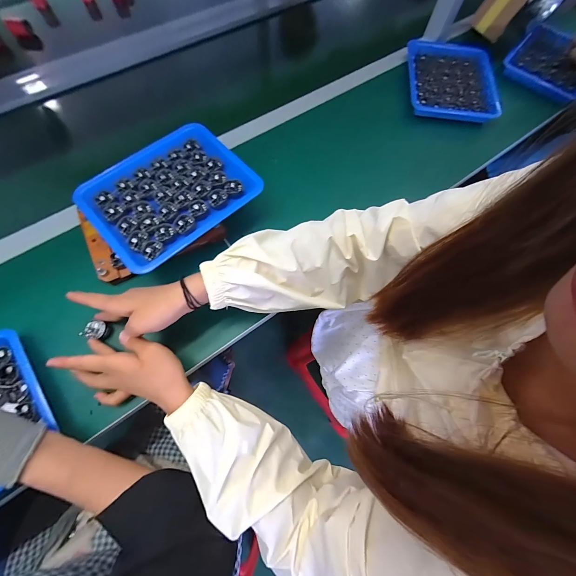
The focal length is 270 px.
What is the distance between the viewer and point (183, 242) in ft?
1.22

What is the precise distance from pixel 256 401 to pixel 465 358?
2.714ft

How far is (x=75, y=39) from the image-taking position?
2.326 ft

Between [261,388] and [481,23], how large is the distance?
3.657 feet

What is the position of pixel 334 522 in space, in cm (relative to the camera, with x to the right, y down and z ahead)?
(4.1, 20.6, 23.6)

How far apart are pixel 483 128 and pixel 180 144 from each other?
0.60m

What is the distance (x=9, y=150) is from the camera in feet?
1.87

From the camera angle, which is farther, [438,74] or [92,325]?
[438,74]

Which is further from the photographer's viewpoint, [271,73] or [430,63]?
[271,73]

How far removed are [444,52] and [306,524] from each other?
908mm

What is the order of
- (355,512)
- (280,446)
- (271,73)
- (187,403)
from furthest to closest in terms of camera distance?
(271,73)
(280,446)
(187,403)
(355,512)

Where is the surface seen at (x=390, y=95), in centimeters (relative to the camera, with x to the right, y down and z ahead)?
(21.9, -41.2, 57.6)

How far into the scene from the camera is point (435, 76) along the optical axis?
573 mm

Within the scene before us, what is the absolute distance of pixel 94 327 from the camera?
14.34 inches

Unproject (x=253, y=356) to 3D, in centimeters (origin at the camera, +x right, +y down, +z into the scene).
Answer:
(-12.7, 25.1, 98.3)

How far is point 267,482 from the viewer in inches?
11.58

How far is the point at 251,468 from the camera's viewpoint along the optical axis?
0.963 feet

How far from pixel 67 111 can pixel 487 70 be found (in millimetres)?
912

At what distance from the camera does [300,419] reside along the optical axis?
95.6cm

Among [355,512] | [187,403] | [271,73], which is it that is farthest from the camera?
[271,73]

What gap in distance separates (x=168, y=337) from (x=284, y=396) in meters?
0.71

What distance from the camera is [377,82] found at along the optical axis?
1.925ft
